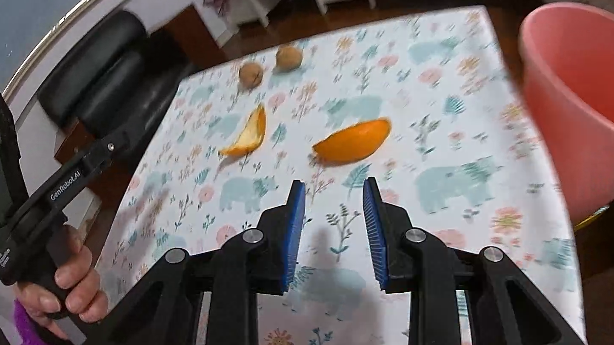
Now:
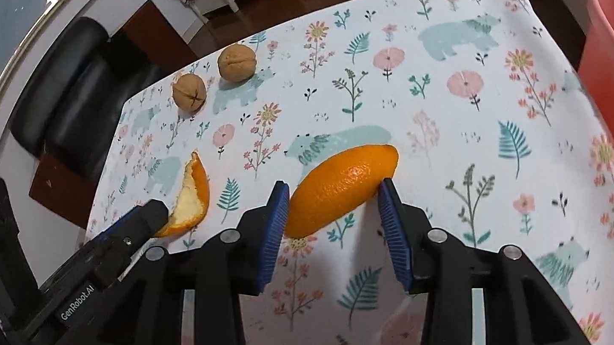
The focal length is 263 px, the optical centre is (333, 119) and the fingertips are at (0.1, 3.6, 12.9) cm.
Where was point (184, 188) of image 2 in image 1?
[246, 129]
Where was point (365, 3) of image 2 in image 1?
[378, 26]
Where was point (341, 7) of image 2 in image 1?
[359, 30]
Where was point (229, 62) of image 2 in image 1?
[284, 55]
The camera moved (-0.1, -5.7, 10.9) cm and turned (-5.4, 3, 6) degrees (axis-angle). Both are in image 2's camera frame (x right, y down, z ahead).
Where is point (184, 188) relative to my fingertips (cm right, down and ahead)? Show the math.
In image 1: (246, 129)
Lens distortion: too large to triangulate
Estimated depth ≈ 16.7 cm
Right of the camera ≈ -11.0 cm
Down from the camera ≈ 5.2 cm
From the fingertips = (right, down, depth) - fingertips = (-11.0, 5.2, 16.7) - (0.1, 3.6, 12.9) = (-11.1, 1.6, 3.8) cm
Is that point where the fingertips would close? no
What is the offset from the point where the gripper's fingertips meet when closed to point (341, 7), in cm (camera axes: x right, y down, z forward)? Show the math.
In image 1: (359, 30)
Lens distortion: small
Corrected for the turn = (359, 30) rotated by (5.4, -3, -6) degrees = (335, 0)
Parallax in y = 0 - 7 = -7 px, too small to triangulate
Estimated depth ≈ 22.1 cm
Right of the camera ≈ 0.8 cm
Down from the camera ≈ -10.1 cm
From the fingertips = (right, down, depth) - fingertips = (0.8, -10.1, 22.1) - (0.1, 3.6, 12.9) = (0.7, -13.7, 9.2) cm
Is that point where the fingertips would close? no
